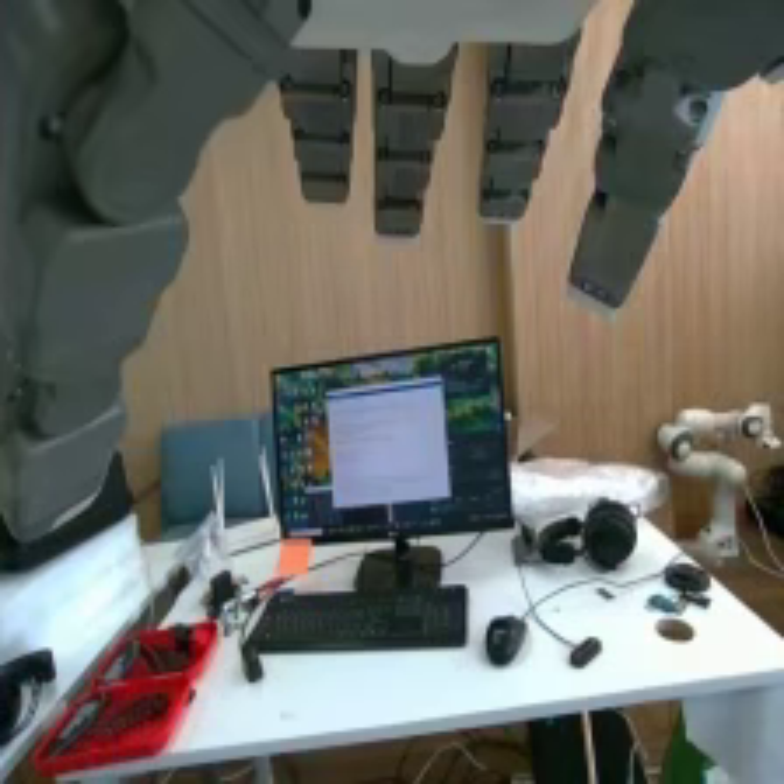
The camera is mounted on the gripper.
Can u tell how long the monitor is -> 53.1 centimeters.
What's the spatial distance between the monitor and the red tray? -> 61.7 centimeters.
